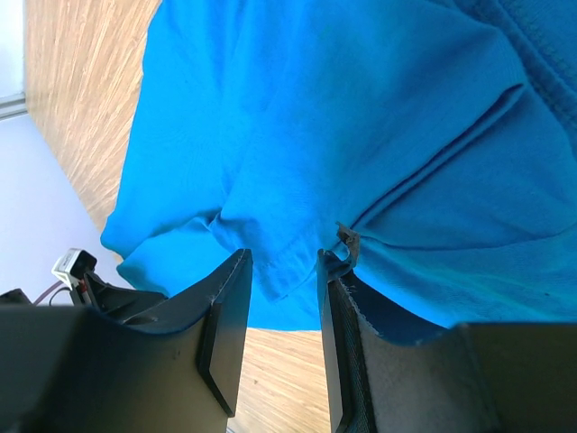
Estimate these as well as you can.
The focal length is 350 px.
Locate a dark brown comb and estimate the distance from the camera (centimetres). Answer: not in view
Where in the image do you see the t-shirt, and how far from the camera (in centimetres)? Answer: (x=343, y=117), 14 cm
